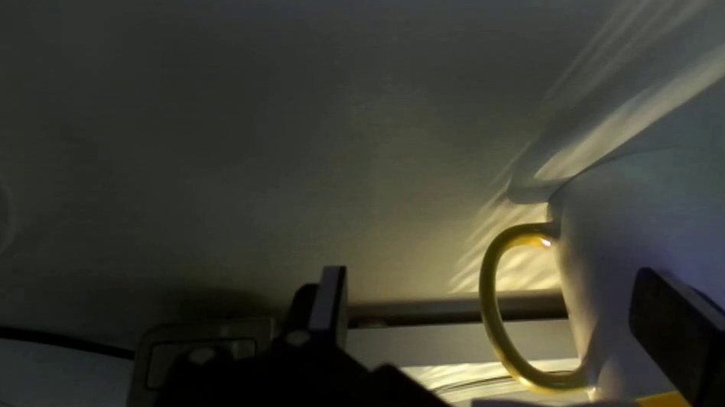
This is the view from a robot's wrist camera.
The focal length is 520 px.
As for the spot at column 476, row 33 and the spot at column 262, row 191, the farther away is the spot at column 262, row 191.
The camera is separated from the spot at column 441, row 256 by 11.5 in.
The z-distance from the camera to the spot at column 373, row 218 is 9.9 in.
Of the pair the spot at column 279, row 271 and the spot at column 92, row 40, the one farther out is the spot at column 279, row 271.
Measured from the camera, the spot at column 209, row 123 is 7.5 in away.
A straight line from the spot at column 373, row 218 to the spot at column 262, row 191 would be 2.2 in long.
